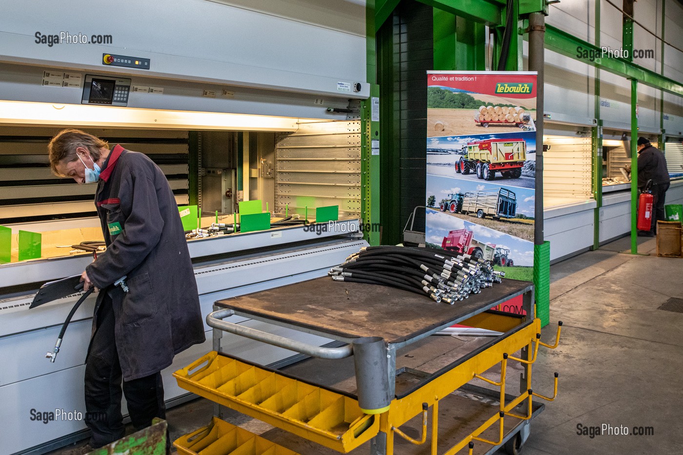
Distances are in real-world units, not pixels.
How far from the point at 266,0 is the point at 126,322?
2334 millimetres

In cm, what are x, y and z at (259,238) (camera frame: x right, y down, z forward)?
(-58, 8, 398)

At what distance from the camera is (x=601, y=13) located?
9320mm

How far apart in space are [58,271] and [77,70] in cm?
105

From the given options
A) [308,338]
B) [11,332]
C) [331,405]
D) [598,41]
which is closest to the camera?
[331,405]

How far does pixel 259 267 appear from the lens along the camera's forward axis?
394 centimetres

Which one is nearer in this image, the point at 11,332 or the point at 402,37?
the point at 11,332

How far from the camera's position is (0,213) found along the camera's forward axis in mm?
3705

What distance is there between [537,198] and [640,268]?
4.14 meters

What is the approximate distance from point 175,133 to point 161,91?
1452 millimetres

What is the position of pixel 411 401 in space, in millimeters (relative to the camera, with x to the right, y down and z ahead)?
(270, 672, 2168)

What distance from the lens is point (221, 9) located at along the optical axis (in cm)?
353

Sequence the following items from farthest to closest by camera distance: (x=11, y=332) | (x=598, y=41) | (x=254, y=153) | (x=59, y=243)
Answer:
(x=598, y=41) > (x=254, y=153) > (x=59, y=243) > (x=11, y=332)

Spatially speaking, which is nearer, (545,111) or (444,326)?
(444,326)

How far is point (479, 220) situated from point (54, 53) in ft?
11.3

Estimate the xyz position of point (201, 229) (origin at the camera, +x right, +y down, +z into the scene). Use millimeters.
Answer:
(-973, 17, 3910)

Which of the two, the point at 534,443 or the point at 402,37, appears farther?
the point at 402,37

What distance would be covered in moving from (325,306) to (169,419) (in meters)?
1.55

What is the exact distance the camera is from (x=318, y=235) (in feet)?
14.6

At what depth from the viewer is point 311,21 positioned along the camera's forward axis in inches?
164

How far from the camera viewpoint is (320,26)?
4246 millimetres

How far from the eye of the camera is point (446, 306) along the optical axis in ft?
8.55

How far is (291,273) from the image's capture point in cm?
421
